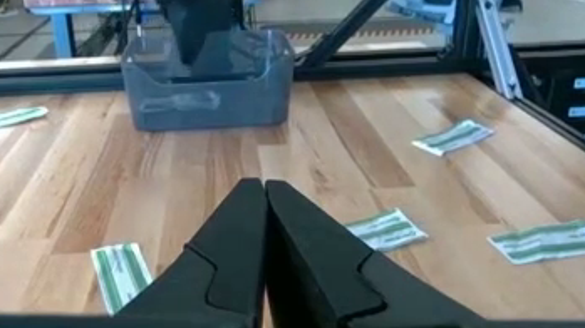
Input: If my eyes are on the pale green adhesive bandage strip @ (x=123, y=271) and I'm where the camera is, should I glance right or left to spot the green-printed strip @ (x=577, y=225)?
1. right
2. left
Output: 1
Input: Which side edge, left or right, could the green-printed strip @ (x=577, y=225) reach only after the longer sideways trip?
1. right
2. left
Output: 2
Input: To make the centring error on the pale green adhesive bandage strip @ (x=123, y=271) worse, should the camera be rotated left or right?
1. left
2. right
Output: 2
